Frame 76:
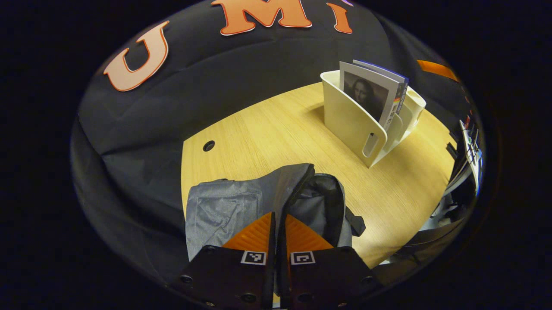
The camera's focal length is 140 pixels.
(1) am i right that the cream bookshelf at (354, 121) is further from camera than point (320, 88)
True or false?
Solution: false
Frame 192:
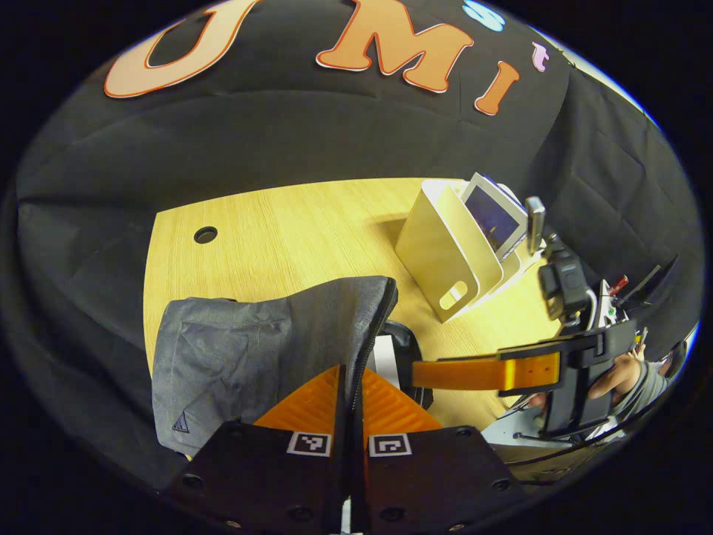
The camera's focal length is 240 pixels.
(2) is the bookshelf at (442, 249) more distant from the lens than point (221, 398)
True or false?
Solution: true
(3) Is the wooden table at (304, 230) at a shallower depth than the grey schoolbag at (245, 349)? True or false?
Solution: false
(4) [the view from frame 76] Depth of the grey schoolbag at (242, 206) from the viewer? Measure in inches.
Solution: 11.3 in
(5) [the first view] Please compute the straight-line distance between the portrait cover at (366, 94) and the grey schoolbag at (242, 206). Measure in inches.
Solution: 16.0 in
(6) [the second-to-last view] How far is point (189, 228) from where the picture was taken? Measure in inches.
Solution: 9.8 in
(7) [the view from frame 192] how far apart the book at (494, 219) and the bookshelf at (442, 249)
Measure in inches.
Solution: 6.2 in
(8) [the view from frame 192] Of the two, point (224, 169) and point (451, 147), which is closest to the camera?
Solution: point (224, 169)
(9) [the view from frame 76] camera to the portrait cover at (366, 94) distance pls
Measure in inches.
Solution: 9.1 in
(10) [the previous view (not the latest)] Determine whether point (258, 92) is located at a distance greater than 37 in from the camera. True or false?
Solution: false
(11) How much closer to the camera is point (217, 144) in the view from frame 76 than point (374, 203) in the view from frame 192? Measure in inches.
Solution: 6.1 in
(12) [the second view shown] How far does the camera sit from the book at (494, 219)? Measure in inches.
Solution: 16.6 in
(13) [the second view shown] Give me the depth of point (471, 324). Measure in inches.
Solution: 17.8 in
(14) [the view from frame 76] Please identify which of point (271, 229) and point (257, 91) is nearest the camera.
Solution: point (271, 229)
